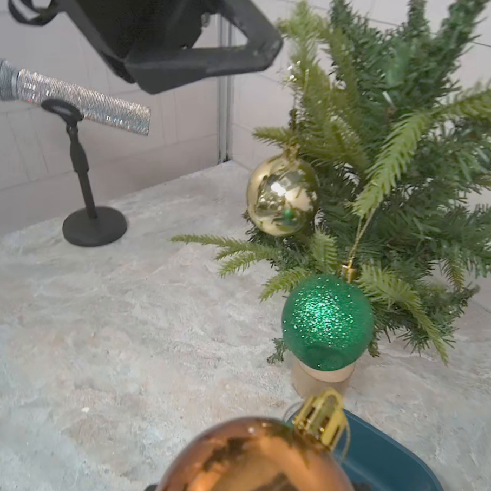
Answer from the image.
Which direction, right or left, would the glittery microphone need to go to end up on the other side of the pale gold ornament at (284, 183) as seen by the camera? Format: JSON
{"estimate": "right"}
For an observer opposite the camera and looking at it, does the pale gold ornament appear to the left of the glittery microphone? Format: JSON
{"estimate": "yes"}
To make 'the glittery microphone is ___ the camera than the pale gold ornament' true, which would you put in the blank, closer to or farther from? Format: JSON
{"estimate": "farther from"}
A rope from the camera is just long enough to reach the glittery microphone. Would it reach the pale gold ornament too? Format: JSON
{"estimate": "yes"}
